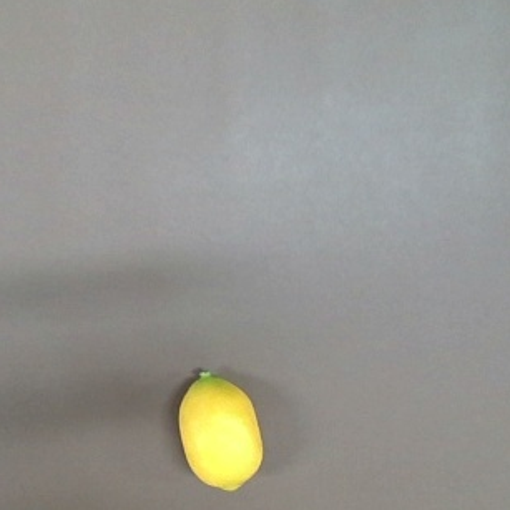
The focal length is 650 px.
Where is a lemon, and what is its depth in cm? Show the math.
Location: (220, 421)
Edge pixels: (208, 373), (231, 488)
Size in the image = sqrt((231 - 208)**2 + (488 - 373)**2) = 117 px
Physical size ~ 8.8 cm
Depth = focal length * physical size / size in the image = 650 * 8.8 / 117 = 48.9 cm
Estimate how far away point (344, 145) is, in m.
0.489
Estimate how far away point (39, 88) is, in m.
0.495
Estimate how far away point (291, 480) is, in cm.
53.4
